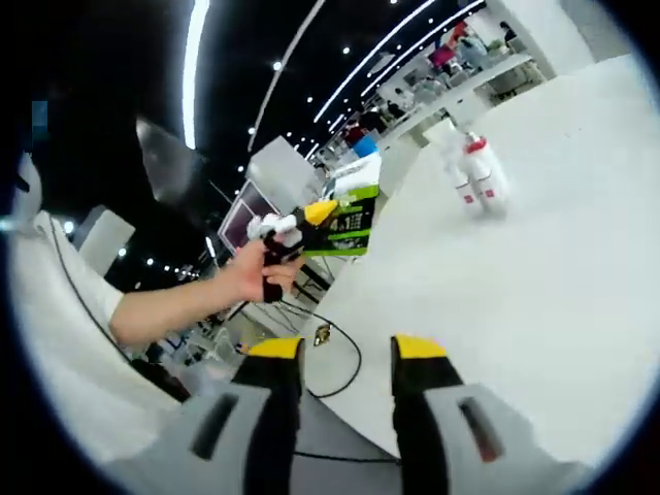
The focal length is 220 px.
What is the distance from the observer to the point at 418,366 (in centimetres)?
7.5

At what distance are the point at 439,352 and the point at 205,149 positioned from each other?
4.133 metres

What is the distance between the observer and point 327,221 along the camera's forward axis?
0.980ft

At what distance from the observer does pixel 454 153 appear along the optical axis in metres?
0.316

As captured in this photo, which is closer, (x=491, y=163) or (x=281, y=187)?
(x=491, y=163)

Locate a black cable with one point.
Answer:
[359, 353]

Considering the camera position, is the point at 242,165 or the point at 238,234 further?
the point at 242,165

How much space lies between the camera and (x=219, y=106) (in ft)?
7.661

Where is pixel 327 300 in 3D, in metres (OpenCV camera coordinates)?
(-0.049, 0.164, 0.580)

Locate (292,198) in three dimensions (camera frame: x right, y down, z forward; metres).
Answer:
(-1.156, -0.935, 4.563)

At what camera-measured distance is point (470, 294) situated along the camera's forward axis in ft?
0.852

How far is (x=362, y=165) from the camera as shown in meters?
0.304

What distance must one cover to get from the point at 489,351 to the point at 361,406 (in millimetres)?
188

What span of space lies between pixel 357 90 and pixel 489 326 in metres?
5.982

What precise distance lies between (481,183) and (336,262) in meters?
2.023

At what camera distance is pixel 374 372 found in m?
0.279

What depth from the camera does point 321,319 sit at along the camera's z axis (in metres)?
0.527

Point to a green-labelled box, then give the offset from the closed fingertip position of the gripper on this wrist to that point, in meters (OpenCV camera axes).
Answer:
[351,220], offset (-0.004, -0.082, 0.145)
